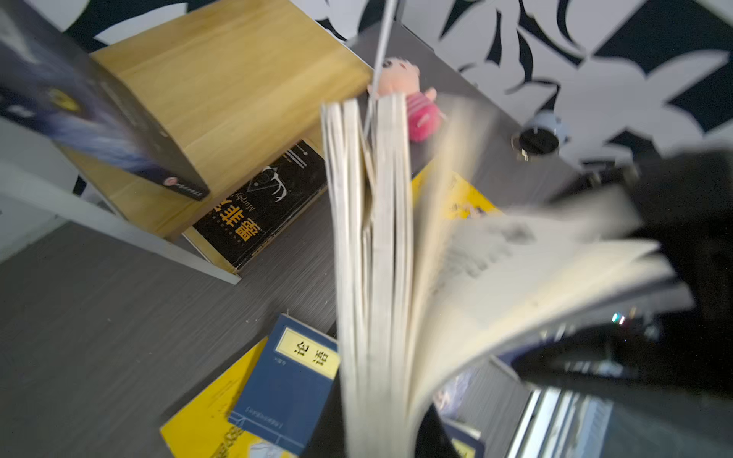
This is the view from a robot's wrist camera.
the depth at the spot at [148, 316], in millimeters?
~358 mm.
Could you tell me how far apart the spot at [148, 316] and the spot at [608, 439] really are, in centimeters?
~73.1 cm.
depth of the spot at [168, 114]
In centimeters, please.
~24.4 cm.
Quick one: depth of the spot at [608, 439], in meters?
~0.418 m.
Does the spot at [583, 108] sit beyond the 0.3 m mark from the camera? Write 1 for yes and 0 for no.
1
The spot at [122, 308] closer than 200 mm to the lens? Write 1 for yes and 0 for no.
0
